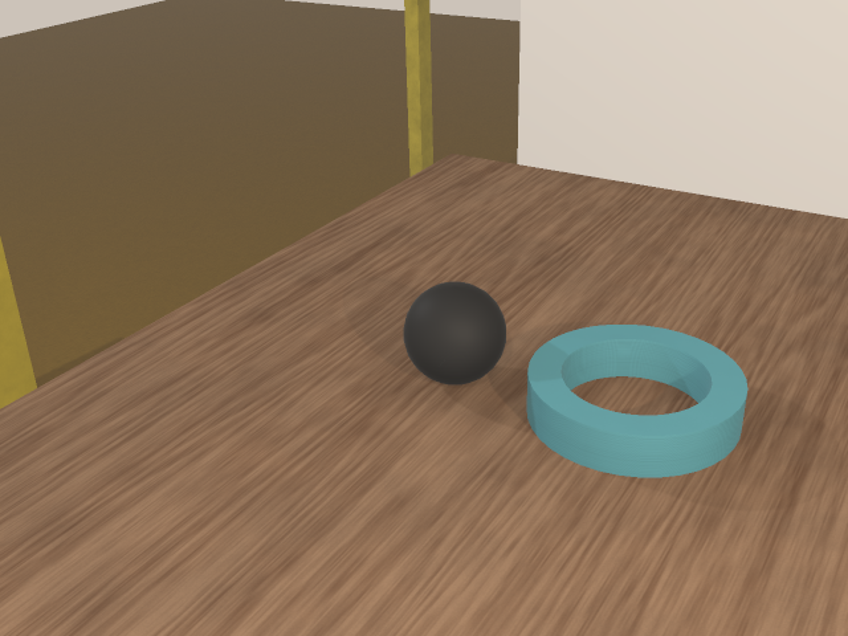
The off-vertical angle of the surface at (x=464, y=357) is 1 degree.
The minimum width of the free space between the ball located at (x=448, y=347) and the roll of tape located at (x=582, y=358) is 0.7 in.
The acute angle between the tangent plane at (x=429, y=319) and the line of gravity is 39 degrees.
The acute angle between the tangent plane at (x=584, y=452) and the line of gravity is 0 degrees.
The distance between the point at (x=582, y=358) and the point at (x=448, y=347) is 3.0 in.
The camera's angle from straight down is 62 degrees.
